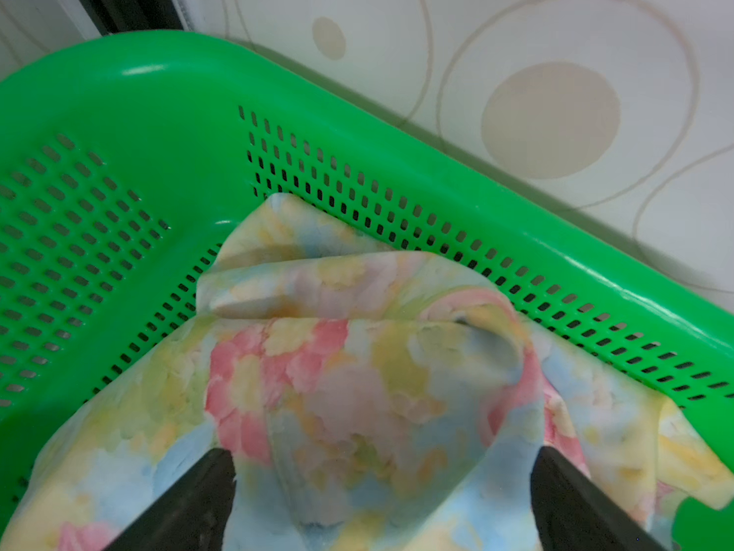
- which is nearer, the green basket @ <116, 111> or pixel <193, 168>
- The green basket @ <116, 111>
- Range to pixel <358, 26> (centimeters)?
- Roughly 15.4 centimeters
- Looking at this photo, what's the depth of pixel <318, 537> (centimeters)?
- Roughly 10.2 centimeters
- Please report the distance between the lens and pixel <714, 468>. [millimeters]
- Roughly 137 millimeters
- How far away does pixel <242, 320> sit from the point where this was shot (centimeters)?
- Roughly 13.5 centimeters
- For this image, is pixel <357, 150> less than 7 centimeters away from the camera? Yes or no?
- No
